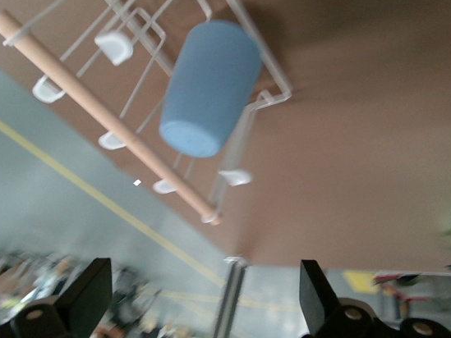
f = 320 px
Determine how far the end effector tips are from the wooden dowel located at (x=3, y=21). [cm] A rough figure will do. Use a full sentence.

The straight-line distance between the gripper tips and the wooden dowel located at (x=3, y=21) is 19 cm.

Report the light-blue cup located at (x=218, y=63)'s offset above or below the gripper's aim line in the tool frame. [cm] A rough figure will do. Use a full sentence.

For the arm to point straight at the light-blue cup located at (x=218, y=63), its up/down shift in the gripper frame is 12 cm up.

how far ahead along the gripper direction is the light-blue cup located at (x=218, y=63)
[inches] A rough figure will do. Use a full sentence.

Along the gripper's pointing direction, the light-blue cup located at (x=218, y=63) lies ahead of the fingertips by 5 in.

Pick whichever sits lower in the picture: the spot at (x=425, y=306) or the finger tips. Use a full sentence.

The spot at (x=425, y=306) is lower in the picture.

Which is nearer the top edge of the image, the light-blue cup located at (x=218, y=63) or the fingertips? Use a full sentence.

The light-blue cup located at (x=218, y=63) is nearer the top of the image than the fingertips.

